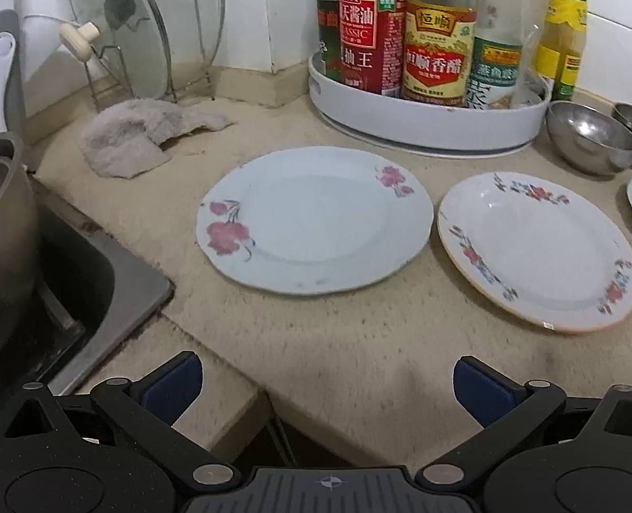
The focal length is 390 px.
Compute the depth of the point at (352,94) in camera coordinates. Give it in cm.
36.1
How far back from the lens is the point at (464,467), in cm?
6.0
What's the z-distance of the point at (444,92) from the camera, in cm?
32.5
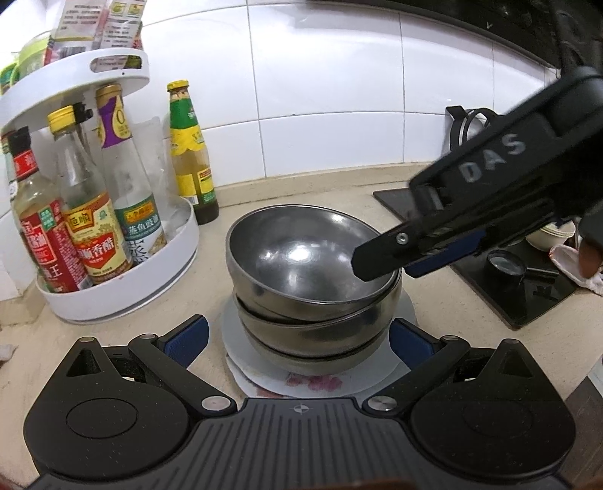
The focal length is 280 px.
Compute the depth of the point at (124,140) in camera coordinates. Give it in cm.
26.7
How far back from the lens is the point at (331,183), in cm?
60.0
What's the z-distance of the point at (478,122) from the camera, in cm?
59.1
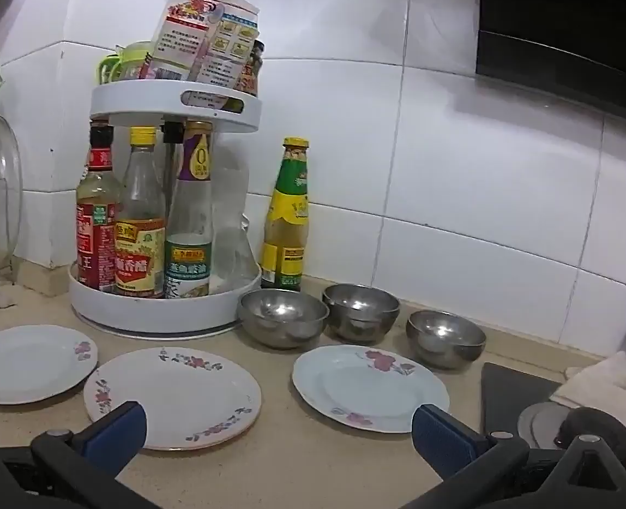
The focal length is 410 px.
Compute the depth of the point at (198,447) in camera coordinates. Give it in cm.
28.5
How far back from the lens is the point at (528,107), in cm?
53.1
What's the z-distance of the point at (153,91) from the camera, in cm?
42.3
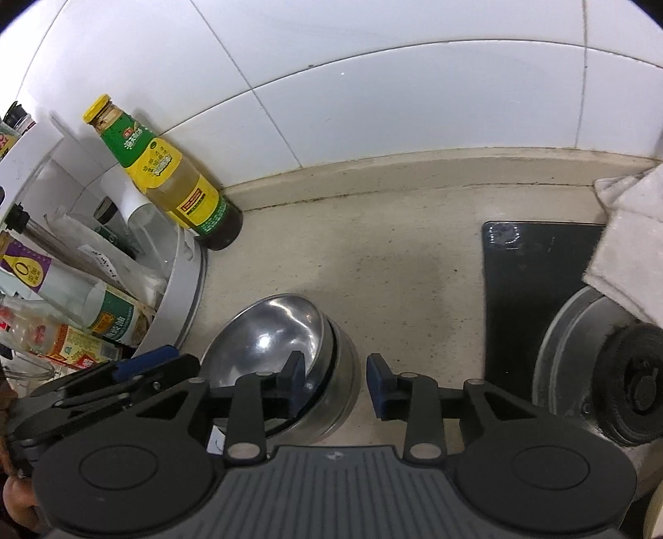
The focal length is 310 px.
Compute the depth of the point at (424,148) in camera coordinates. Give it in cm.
30.4
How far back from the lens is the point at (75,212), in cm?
42.8
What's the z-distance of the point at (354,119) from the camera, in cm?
28.7
